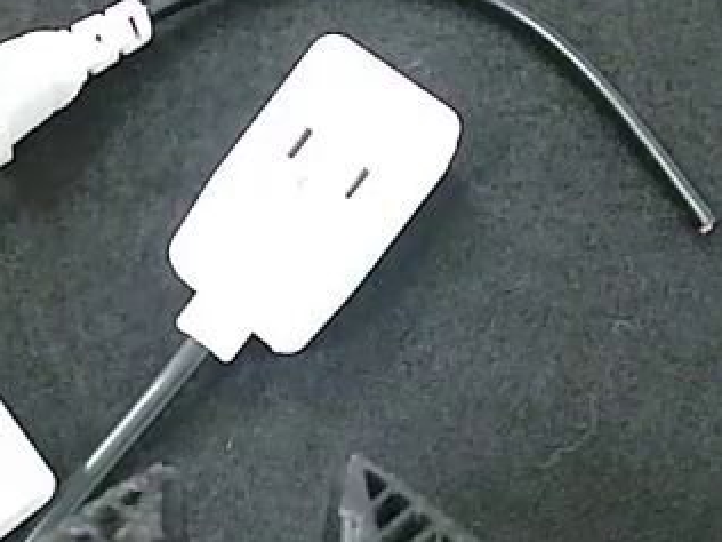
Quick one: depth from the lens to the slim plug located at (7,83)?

7.0in

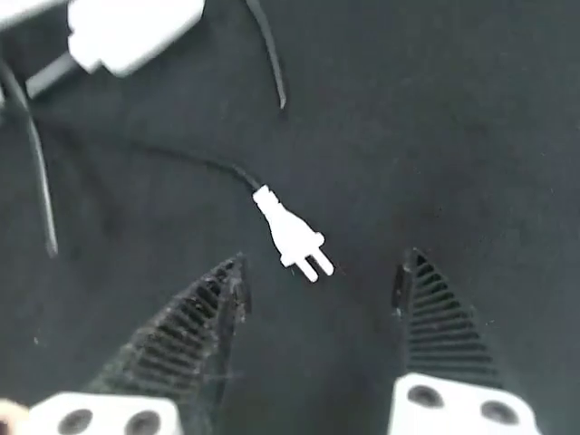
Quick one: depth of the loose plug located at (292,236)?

8.3in

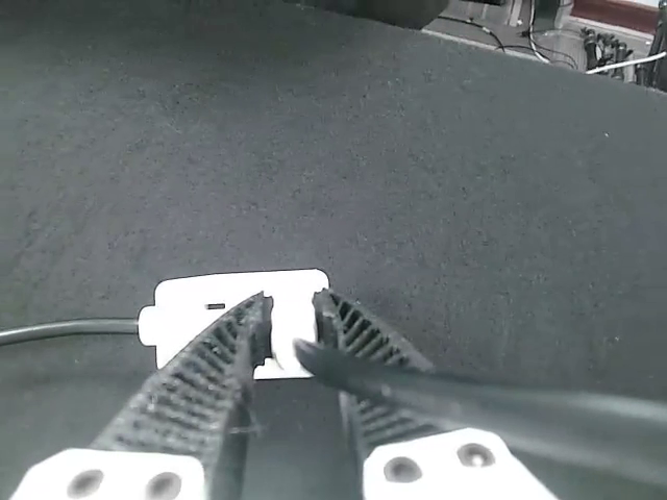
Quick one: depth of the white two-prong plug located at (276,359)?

4.9in

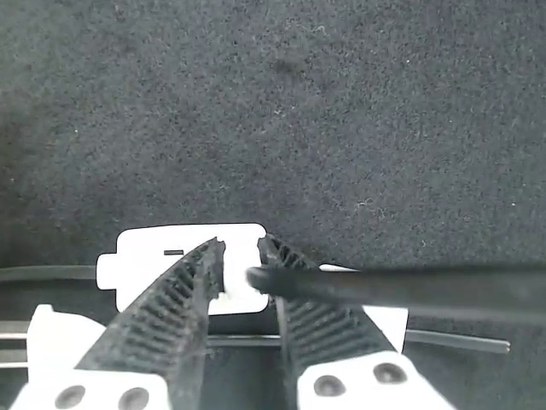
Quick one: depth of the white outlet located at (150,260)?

5.1in

